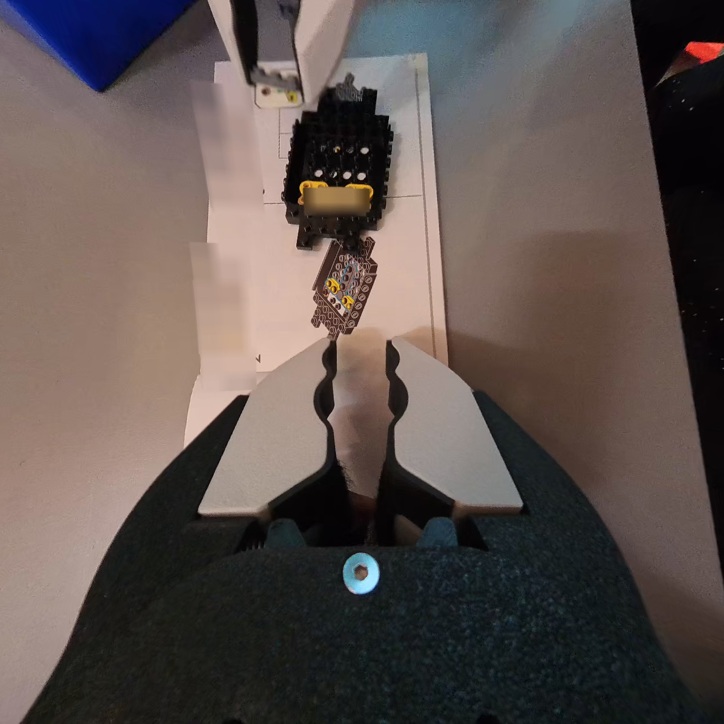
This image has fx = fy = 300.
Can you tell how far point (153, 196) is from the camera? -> ~175 millimeters.
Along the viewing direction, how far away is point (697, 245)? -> ~163 millimeters.
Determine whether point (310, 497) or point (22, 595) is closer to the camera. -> Point (310, 497).
